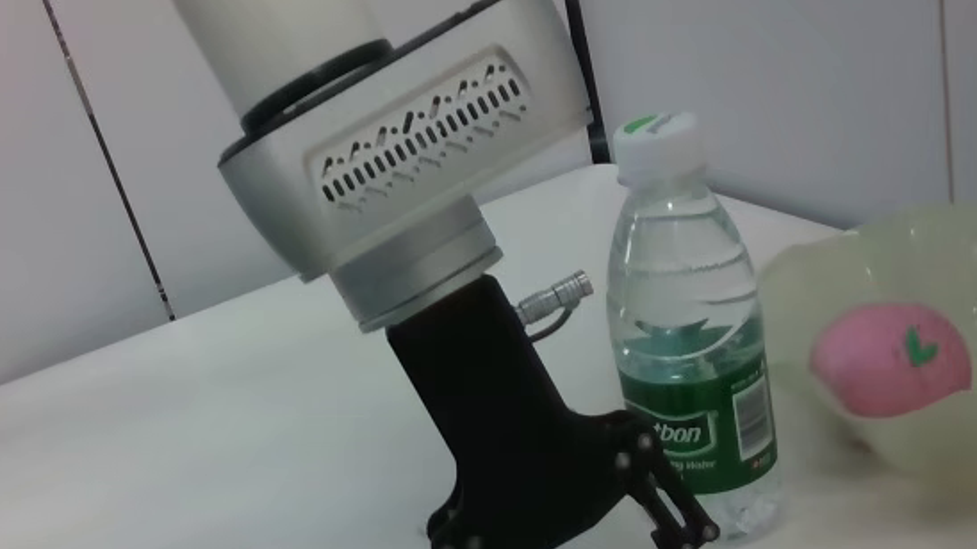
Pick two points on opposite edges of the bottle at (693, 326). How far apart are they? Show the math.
Actual size ≈ 5.8 cm
Edges: (611, 340), (761, 316)
Size in the image = √((761 − 611)² + (340 − 316)²) = 152 px
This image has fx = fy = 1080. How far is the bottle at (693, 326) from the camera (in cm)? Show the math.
Distance from the camera = focal length × actual size / size in the image = 1080 × 5.8 / 152 = 41.2 cm
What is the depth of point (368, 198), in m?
0.311
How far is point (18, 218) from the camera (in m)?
0.847
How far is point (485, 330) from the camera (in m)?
0.354
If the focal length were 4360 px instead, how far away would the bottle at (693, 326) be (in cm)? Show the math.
Distance from the camera = focal length × actual size / size in the image = 4360 × 5.8 / 152 = 166.4 cm
